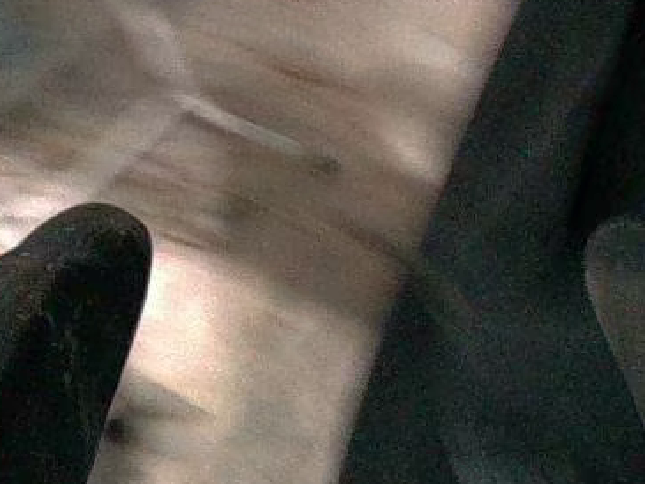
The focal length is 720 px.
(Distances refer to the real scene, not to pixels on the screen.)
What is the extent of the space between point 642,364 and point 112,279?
0.219 feet

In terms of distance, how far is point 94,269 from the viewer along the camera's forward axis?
81 mm

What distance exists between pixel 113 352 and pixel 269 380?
801 millimetres

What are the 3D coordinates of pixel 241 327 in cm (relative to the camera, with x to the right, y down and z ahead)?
(-10.3, 10.7, 90.3)

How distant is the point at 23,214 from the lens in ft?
3.133

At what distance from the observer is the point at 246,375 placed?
0.874m

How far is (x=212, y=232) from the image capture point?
3.179 feet

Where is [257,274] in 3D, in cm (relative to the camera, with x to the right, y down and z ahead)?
(-8.7, 4.2, 94.0)

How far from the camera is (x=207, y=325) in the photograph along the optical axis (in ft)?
2.957

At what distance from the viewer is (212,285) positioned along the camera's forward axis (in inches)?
36.55

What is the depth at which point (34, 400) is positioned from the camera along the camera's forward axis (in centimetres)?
6.8

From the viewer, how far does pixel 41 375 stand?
69 mm

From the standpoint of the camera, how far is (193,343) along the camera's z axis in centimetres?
88.9

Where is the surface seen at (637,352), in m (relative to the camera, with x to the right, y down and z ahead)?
(0.040, 0.014, 0.092)
